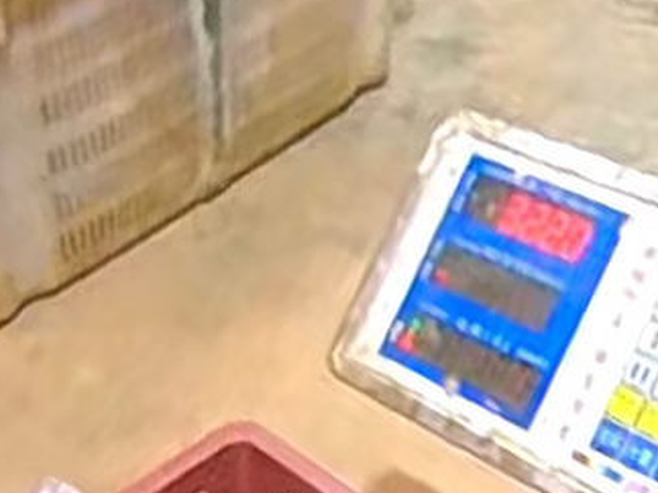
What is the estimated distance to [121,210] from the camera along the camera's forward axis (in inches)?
48.92

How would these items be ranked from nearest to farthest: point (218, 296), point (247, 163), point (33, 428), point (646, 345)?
1. point (646, 345)
2. point (33, 428)
3. point (218, 296)
4. point (247, 163)

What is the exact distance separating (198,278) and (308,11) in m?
0.288

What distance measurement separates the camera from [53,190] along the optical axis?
117.7 centimetres

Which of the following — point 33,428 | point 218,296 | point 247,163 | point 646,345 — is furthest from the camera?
point 247,163

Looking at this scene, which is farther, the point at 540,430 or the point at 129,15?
the point at 129,15

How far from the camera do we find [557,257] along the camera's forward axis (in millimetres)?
675

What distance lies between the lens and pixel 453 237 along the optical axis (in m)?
0.704

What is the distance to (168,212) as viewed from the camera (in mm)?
1293

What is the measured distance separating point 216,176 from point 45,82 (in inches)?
9.72

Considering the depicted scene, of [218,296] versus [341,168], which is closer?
[218,296]

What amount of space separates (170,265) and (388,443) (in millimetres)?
295

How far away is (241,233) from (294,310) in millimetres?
87

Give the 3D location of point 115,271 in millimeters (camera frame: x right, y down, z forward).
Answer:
(-184, 22, 1235)

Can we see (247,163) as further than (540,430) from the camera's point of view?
Yes

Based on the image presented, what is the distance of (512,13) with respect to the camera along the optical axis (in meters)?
1.592

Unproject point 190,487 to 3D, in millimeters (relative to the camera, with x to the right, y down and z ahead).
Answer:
(-74, 129, 776)

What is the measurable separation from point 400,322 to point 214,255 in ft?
1.890

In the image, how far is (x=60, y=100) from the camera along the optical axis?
1.142 m

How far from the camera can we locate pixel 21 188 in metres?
1.148

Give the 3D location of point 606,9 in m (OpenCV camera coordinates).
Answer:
(0.302, -0.260, 1.601)

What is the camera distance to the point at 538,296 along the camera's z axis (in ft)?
2.208

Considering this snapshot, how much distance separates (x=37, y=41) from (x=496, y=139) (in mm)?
513
